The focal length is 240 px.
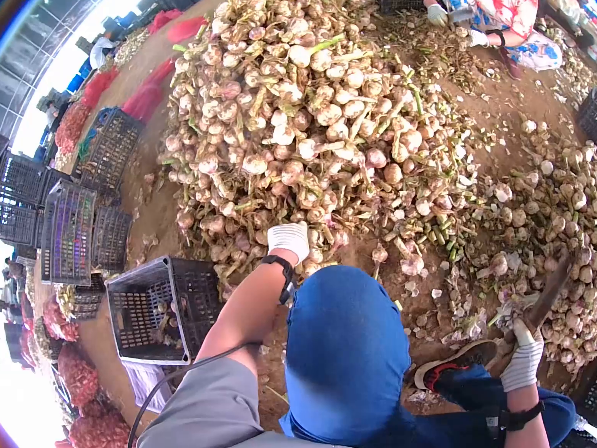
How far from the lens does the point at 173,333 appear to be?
693 millimetres

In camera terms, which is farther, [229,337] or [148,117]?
[148,117]

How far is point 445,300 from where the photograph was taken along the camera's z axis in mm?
532

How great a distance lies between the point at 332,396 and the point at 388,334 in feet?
0.33

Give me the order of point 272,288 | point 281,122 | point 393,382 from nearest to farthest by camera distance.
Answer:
1. point 393,382
2. point 272,288
3. point 281,122

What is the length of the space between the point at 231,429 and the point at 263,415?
0.66 metres

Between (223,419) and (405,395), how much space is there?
1.865ft

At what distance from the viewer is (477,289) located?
504 mm

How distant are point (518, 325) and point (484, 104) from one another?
2.588 feet

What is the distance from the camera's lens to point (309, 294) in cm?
24.9

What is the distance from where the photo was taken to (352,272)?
25.9cm

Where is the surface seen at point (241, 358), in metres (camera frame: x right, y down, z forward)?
(-0.072, 0.160, 0.244)

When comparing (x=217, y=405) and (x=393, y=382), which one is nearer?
(x=217, y=405)

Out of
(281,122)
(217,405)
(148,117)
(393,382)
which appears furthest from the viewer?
(148,117)

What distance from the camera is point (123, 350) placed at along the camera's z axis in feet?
1.81

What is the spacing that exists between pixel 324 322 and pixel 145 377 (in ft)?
2.41

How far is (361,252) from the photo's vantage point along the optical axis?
65.0cm

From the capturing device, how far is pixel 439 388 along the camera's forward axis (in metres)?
0.39

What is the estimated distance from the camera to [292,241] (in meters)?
0.50

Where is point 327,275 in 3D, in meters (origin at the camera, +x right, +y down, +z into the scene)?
(0.032, 0.057, 0.256)

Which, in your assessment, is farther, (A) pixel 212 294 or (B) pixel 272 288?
(A) pixel 212 294

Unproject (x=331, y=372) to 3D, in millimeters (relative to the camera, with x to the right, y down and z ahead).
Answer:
(33, 158, 214)

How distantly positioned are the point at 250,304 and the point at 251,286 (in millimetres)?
40
